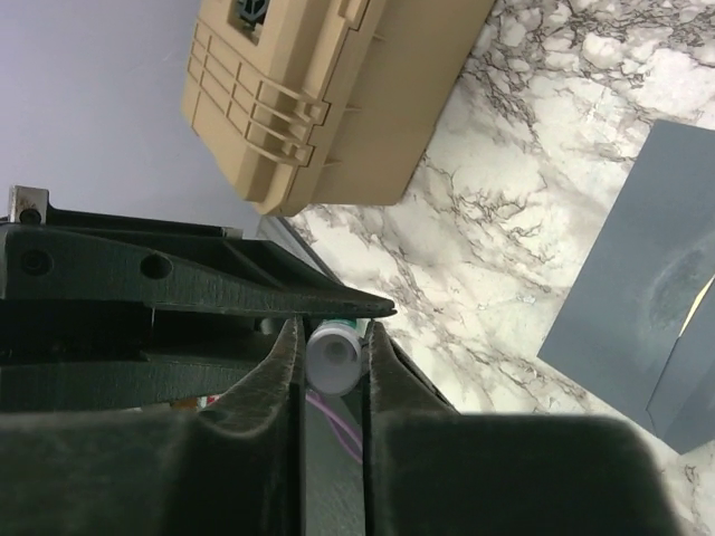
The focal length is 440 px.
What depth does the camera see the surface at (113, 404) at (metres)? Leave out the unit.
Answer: 0.143
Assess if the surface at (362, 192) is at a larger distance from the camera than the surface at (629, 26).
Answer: yep
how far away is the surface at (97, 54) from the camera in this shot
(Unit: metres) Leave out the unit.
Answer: 0.541
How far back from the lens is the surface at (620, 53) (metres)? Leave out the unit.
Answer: 0.352
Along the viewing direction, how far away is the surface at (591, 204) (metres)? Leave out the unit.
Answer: 0.372
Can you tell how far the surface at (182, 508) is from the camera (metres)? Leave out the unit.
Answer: 0.040
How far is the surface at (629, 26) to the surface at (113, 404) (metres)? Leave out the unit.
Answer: 0.433
